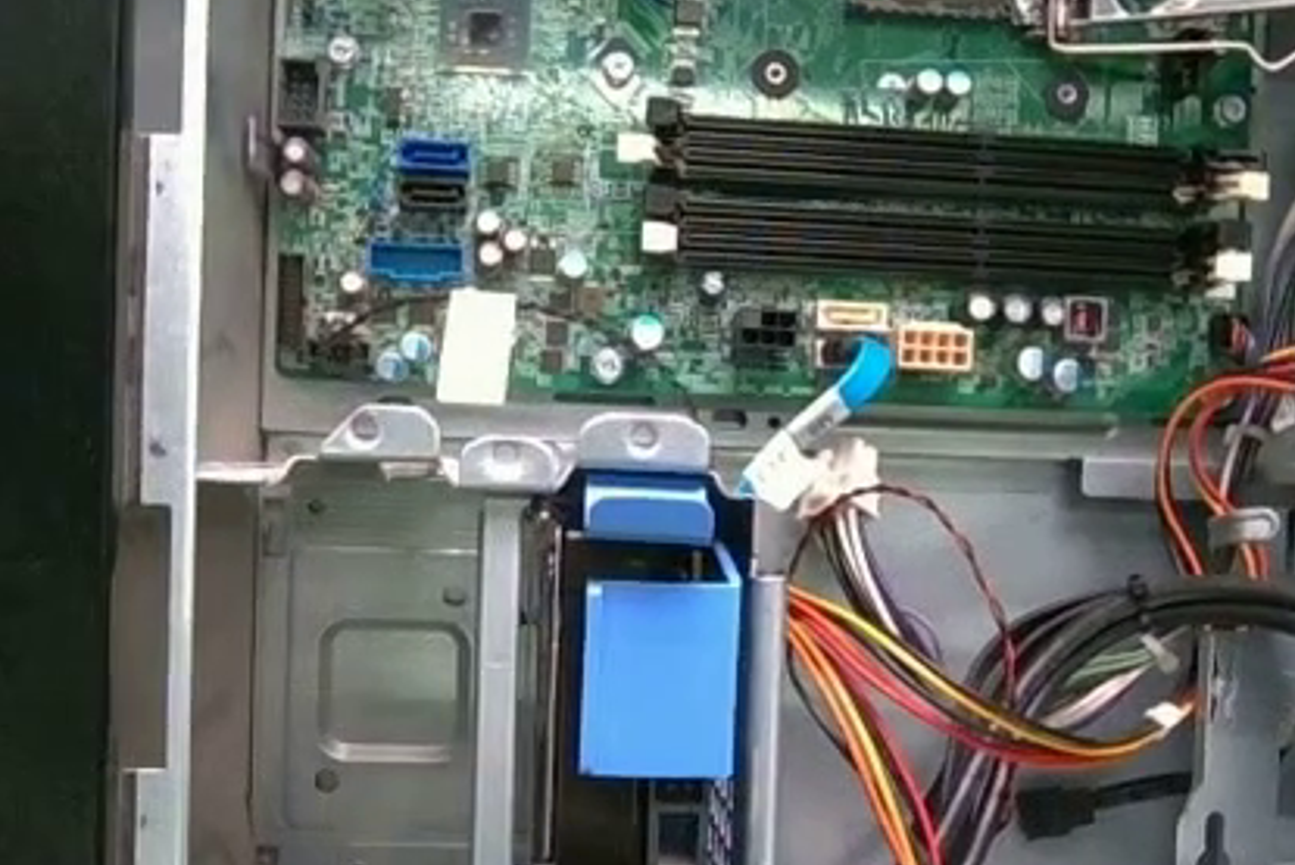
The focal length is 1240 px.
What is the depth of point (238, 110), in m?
0.267
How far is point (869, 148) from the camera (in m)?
0.301
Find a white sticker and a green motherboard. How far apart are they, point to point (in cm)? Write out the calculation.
White sticker: at (475, 348), depth ≈ 24.1 cm
Green motherboard: at (663, 54), depth ≈ 30.2 cm
Gap across the image ≈ 8.7 cm
Depth gap = 30.2 - 24.1 = 6.1 cm
Total distance = sqrt(gap across the image^2 + depth gap^2) = sqrt(8.7^2 + 6.1^2) = 10.6 cm
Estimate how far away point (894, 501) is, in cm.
31.8
